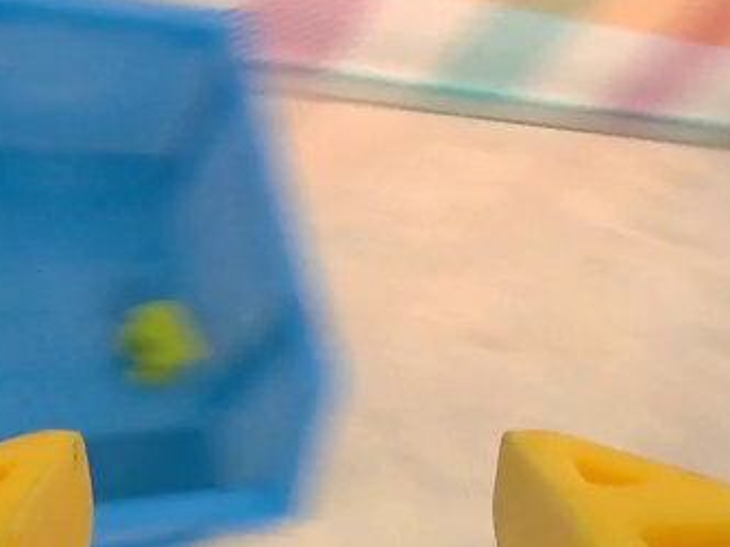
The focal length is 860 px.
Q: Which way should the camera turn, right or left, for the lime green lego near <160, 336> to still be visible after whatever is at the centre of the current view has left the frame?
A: left
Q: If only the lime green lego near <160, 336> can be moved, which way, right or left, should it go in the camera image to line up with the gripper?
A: right
